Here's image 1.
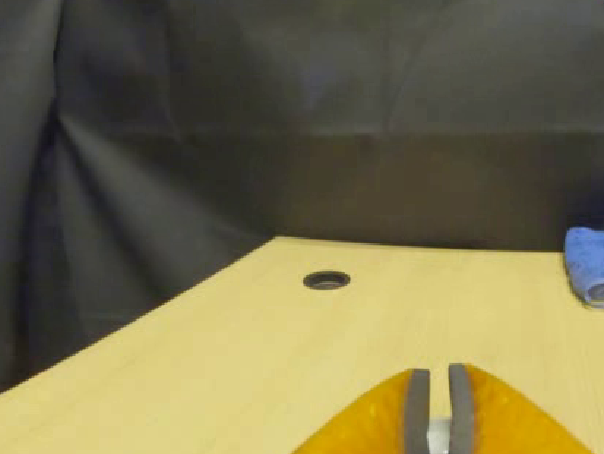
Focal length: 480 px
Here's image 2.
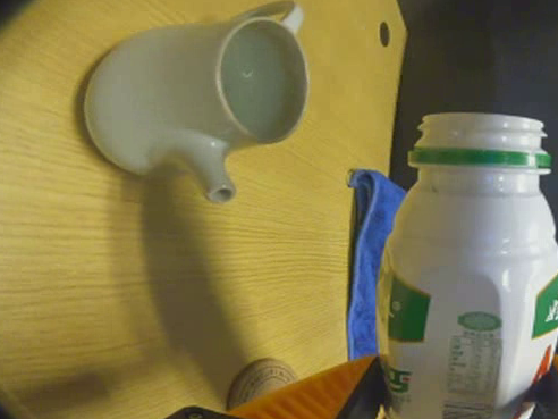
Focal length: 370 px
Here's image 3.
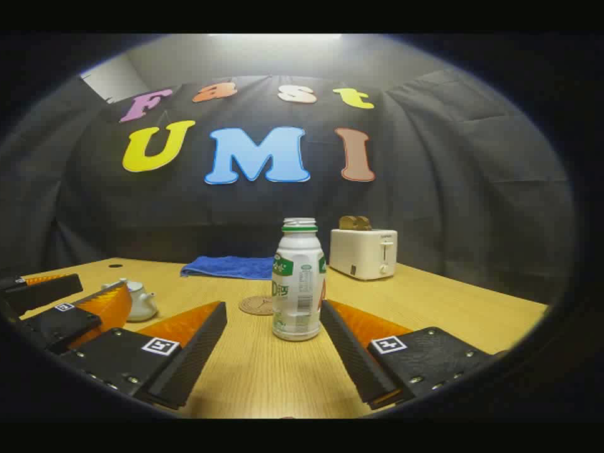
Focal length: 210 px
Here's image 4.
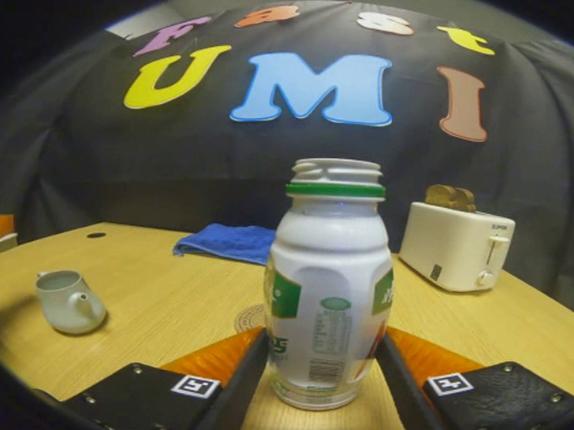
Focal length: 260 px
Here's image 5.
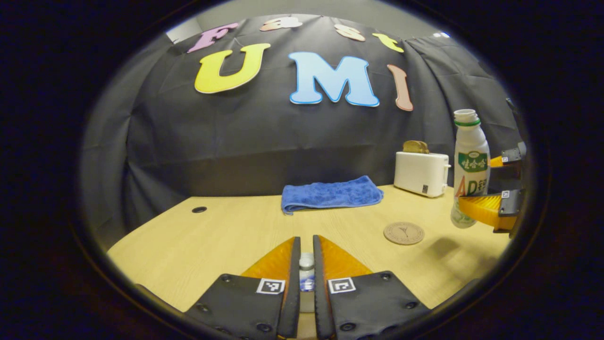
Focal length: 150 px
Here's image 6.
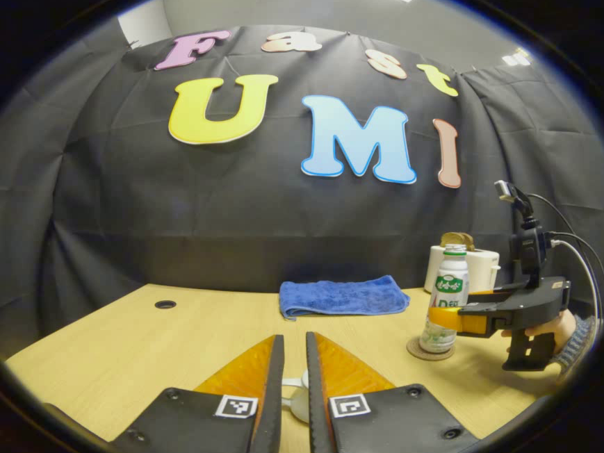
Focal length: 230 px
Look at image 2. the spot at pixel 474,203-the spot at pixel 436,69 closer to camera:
The spot at pixel 474,203
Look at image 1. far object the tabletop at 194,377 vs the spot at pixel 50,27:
The spot at pixel 50,27
